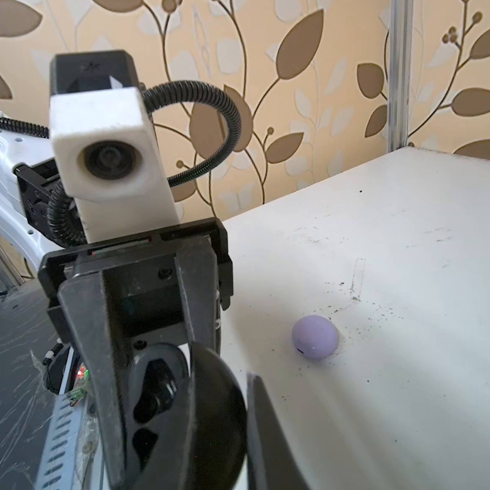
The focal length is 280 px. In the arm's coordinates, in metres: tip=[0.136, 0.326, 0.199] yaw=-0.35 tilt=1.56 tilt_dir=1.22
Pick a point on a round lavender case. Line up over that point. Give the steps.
Round lavender case: pixel (315, 336)
Going straight down, the gripper lands: below the picture
Error right in the picture ≈ 0.070 m
Error up in the picture ≈ 0.167 m
Picture right, in the arm's axes = (cos(yaw), sin(yaw)) = (cos(-0.35), sin(-0.35)) = (0.939, -0.343)
Picture up, in the arm's axes = (-sin(yaw), cos(yaw)) = (0.343, 0.939)
Move = error right × picture right + error up × picture up = 0.070 × (0.939, -0.343) + 0.167 × (0.343, 0.939) = (0.123, 0.133) m
New position = tip + move = (0.136, 0.326) + (0.123, 0.133) = (0.259, 0.459) m
Length of the move = √(0.123² + 0.133²) = 0.181 m
Already lined up (within 0.02 m)? 0.181 ≥ 0.02, so no
